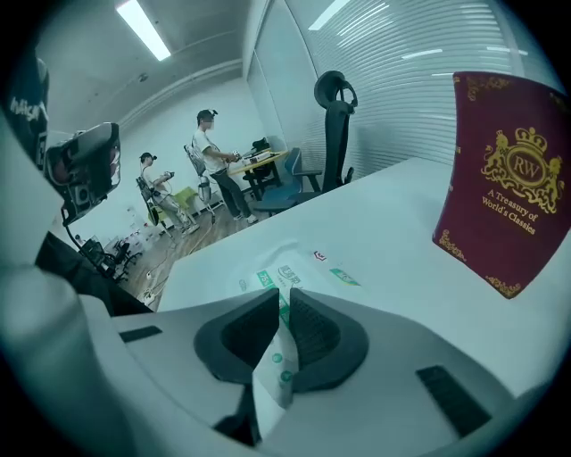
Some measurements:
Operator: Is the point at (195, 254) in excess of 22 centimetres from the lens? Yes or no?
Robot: Yes.
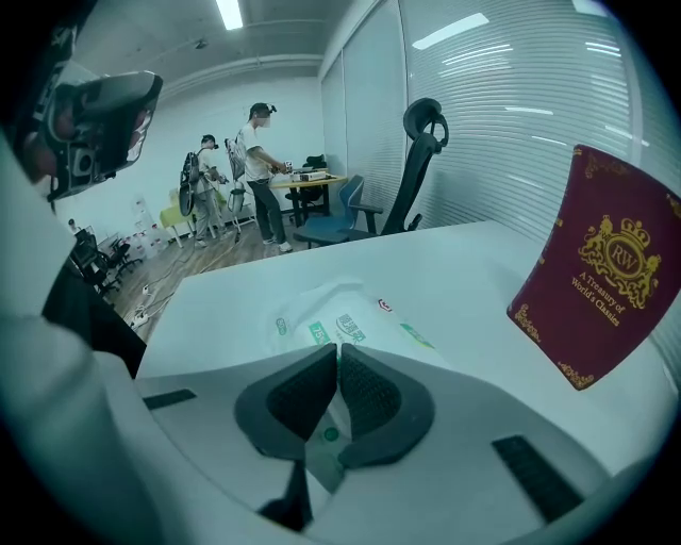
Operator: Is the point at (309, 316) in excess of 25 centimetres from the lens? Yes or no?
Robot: No.
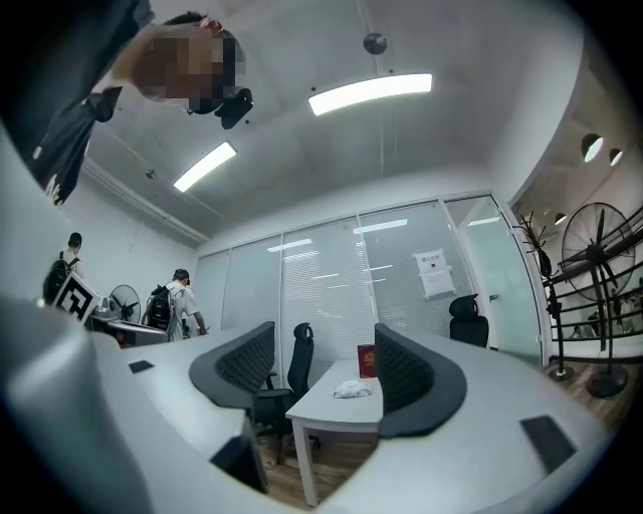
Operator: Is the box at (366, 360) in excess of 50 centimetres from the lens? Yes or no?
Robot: Yes.
